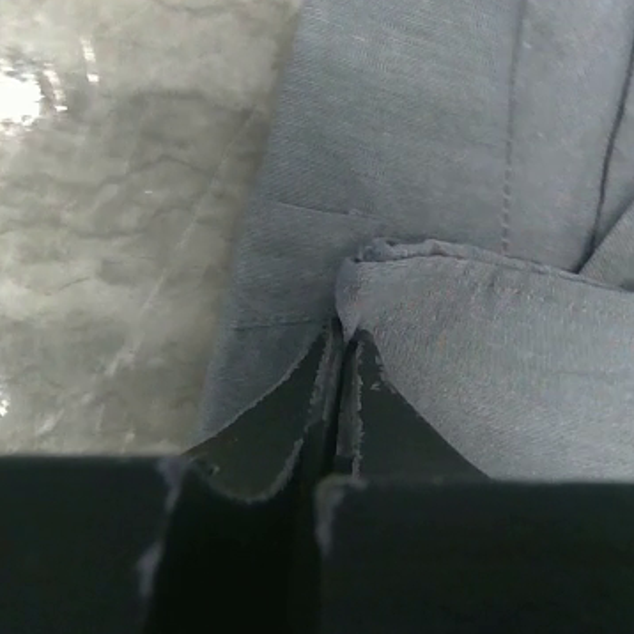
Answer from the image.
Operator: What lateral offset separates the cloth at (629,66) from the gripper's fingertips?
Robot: 6.7 cm right
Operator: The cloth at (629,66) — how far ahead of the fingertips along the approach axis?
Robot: 6.3 cm
